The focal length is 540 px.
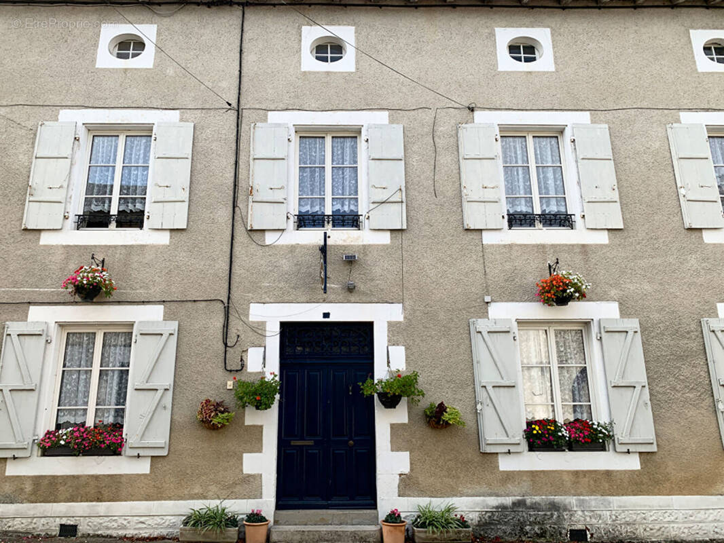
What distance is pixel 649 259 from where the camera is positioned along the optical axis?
6875mm

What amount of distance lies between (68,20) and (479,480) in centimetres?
821

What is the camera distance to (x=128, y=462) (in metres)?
6.12

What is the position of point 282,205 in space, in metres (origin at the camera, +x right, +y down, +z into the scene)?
(-1.03, -0.85, 6.90)

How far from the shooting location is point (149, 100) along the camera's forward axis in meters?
7.26

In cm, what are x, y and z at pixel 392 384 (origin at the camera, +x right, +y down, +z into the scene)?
(35, 129, 612)

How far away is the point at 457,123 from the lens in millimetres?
7293

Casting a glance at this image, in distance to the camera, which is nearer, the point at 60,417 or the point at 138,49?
the point at 60,417

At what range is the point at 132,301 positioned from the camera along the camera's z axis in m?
6.59

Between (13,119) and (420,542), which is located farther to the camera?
(13,119)

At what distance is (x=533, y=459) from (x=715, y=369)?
98.5 inches

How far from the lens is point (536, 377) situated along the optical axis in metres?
6.66

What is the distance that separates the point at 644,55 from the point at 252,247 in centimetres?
611

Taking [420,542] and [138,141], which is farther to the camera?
[138,141]

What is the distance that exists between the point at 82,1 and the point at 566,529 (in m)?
9.33

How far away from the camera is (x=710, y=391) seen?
255 inches

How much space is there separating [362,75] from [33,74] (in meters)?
4.48

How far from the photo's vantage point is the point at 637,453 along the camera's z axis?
20.6ft

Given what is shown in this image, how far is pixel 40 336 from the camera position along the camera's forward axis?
636 cm

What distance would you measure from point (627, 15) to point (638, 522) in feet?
22.4

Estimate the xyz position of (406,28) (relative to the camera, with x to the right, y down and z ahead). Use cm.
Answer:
(64, -349, 769)
